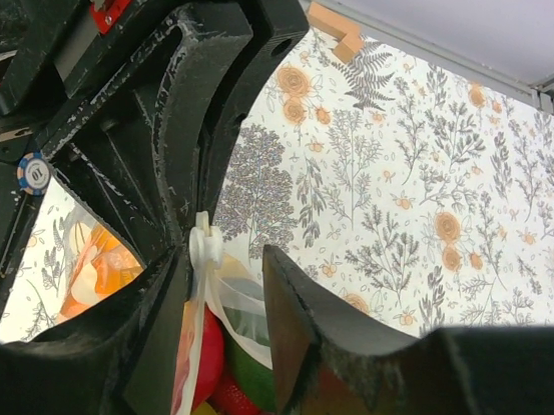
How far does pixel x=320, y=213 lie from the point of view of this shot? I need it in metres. 0.496
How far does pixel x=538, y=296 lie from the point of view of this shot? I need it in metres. 0.601
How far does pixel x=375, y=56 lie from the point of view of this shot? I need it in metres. 0.604
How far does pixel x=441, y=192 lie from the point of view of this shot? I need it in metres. 0.583
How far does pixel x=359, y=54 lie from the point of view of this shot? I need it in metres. 0.592
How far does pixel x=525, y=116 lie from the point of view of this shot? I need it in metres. 0.700
